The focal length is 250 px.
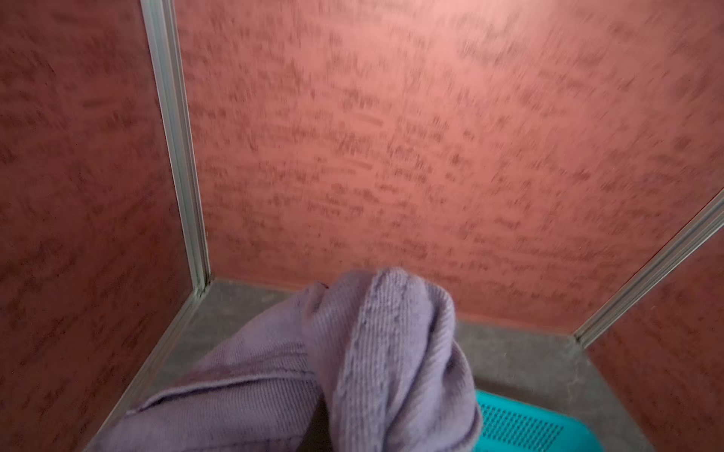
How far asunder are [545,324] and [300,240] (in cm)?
81.7

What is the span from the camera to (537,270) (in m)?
0.697

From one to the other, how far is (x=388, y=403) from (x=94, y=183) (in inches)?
19.44

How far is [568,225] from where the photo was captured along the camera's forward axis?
24.43 inches

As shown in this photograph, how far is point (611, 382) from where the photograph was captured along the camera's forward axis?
0.764 m

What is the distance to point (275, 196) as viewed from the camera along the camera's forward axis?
588 mm

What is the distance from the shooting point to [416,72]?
1.472 ft

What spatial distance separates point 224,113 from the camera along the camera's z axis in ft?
1.618

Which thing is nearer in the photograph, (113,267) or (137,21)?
(137,21)

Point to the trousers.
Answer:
(392,351)

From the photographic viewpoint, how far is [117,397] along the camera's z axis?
47.9 cm

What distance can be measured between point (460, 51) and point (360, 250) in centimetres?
44.8

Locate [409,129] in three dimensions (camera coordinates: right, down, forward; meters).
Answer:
(0.098, -0.176, 0.500)

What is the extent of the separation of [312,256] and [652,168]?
2.594 feet

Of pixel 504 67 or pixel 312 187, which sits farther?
pixel 312 187

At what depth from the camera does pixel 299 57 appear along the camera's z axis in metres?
0.442

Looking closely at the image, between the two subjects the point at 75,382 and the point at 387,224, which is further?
the point at 387,224

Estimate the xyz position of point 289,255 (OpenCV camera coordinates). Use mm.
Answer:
(-188, 80, 685)
